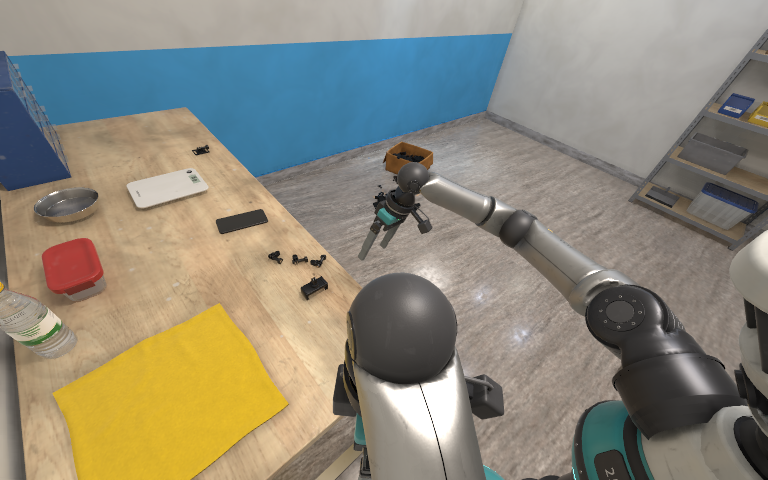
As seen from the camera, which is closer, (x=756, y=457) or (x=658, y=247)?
(x=756, y=457)

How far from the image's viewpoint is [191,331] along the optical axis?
28.35 inches

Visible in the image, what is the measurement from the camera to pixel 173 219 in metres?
0.987

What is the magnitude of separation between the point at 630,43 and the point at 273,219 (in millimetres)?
3966

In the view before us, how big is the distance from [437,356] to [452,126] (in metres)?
4.303

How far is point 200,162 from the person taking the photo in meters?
1.241

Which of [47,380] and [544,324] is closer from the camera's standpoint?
[47,380]

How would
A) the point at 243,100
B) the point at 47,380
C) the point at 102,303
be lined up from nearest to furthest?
the point at 47,380, the point at 102,303, the point at 243,100

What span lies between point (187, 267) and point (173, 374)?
313 millimetres

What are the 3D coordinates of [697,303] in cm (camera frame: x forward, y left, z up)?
(222.8, -228.5, -46.3)

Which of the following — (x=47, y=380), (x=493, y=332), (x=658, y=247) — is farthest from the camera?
(x=658, y=247)

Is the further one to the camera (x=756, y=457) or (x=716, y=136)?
(x=716, y=136)

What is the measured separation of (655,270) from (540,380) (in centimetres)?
161.8

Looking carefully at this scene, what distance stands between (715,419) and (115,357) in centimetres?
98.3

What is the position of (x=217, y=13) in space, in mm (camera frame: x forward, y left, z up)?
(1781, 970, 1319)

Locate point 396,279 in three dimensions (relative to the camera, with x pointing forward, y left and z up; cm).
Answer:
(18.3, -0.7, -2.4)

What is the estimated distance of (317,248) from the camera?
0.969m

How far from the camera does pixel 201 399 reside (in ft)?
2.033

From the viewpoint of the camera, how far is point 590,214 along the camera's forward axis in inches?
115.34

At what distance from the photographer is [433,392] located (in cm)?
16.7

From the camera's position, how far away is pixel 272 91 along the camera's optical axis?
2.247m

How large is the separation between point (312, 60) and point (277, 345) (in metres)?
2.280

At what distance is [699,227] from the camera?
286.8 cm
